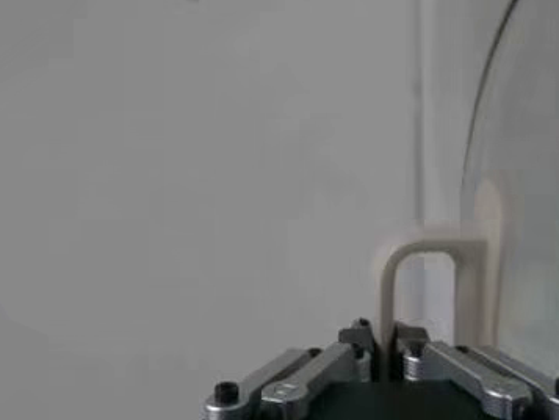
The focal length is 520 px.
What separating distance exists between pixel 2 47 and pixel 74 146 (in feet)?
0.373

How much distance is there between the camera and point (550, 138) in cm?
26.0

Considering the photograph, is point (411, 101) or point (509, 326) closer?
point (509, 326)

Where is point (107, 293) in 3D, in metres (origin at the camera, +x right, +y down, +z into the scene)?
(-0.172, 0.085, 0.551)

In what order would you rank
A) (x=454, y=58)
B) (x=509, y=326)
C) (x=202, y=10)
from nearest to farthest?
(x=509, y=326), (x=454, y=58), (x=202, y=10)

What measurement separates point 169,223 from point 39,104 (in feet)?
0.556

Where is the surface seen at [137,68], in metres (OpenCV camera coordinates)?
(-0.140, -0.141, 0.539)

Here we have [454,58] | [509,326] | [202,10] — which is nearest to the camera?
[509,326]

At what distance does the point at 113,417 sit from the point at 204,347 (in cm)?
11.6

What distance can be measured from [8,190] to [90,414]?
0.240 meters

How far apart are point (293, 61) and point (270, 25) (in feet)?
0.141

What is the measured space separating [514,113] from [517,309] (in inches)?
4.94

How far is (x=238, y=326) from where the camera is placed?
555 mm

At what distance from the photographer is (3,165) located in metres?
0.545

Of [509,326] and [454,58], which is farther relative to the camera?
[454,58]

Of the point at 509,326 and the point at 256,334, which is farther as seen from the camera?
the point at 256,334

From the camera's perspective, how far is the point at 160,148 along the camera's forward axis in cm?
54.4

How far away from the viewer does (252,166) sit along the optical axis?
545 mm

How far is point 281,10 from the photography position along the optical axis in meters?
0.534

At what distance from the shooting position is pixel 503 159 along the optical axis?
1.074ft

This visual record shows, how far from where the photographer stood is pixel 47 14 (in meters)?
0.536

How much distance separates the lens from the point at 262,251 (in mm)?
551

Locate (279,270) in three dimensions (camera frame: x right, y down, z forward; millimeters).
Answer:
(2, 64, 552)
